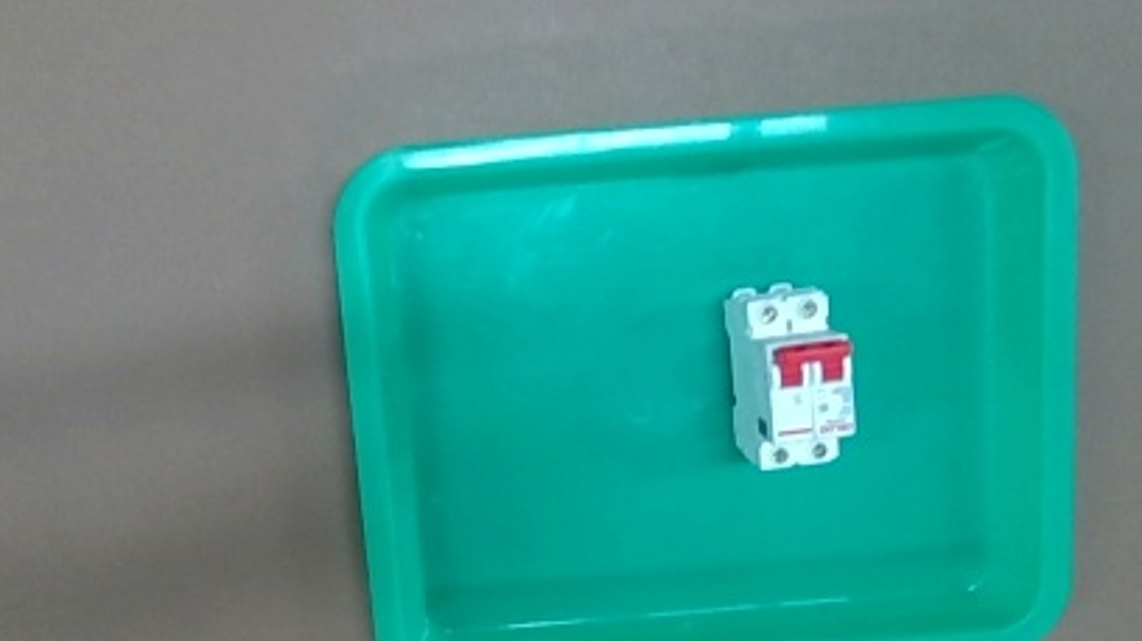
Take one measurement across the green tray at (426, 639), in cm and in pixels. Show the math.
True span ≈ 33.0 cm
Edge pixels: (355, 432), (1074, 370)
Apparent span = √((1074 - 355)² + (432 - 370)²) = 722 px
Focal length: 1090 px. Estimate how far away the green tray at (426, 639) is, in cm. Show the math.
Distance from the camera = focal length · true span / apparent span = 1090 · 33.0 / 722 = 49.8 cm
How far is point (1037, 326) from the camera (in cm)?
49.1
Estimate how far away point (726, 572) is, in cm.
53.9
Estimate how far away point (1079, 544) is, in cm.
53.6
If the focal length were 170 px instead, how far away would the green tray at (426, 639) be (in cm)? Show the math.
Distance from the camera = focal length · true span / apparent span = 170 · 33.0 / 722 = 7.8 cm
